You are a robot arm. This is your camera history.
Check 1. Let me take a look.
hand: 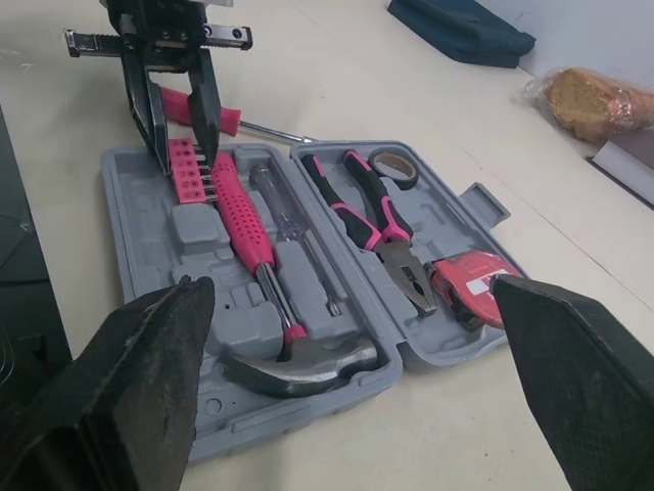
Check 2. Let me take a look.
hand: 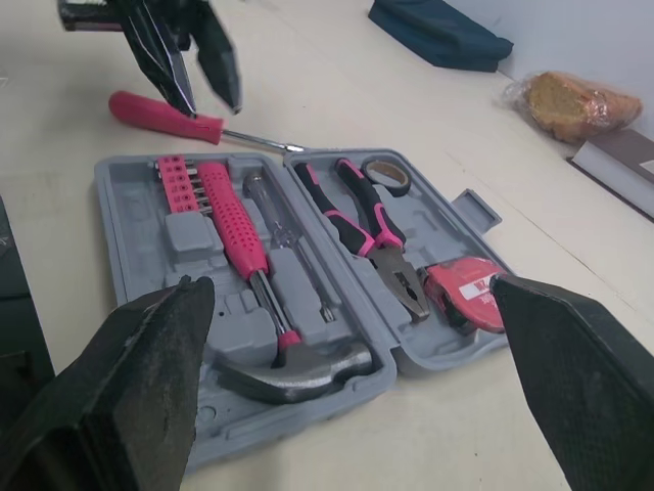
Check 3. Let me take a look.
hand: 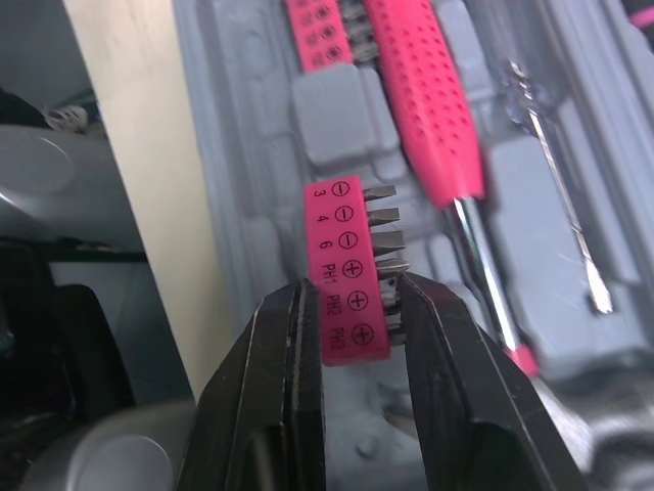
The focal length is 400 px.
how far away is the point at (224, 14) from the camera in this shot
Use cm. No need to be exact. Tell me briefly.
About 15 centimetres from the camera.

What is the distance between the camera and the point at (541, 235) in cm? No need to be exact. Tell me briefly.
The depth is 11 centimetres.

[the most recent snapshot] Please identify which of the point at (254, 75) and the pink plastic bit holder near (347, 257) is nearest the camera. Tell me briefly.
The pink plastic bit holder near (347, 257) is in front.

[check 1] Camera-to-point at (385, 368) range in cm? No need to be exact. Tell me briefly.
Roughly 20 centimetres.

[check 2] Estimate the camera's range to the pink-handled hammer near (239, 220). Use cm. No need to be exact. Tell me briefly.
It's 24 centimetres away.

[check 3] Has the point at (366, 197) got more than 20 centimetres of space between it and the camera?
no

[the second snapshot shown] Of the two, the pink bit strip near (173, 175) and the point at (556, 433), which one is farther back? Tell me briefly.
The pink bit strip near (173, 175) is deeper.

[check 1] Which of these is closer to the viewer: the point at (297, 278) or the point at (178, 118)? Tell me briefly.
The point at (297, 278) is the nearer one.

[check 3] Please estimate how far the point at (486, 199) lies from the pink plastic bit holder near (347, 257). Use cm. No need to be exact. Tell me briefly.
They're about 5 centimetres apart.

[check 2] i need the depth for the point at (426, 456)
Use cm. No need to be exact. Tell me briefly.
20 centimetres.

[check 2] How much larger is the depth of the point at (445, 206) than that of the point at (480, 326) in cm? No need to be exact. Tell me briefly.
About 9 centimetres.

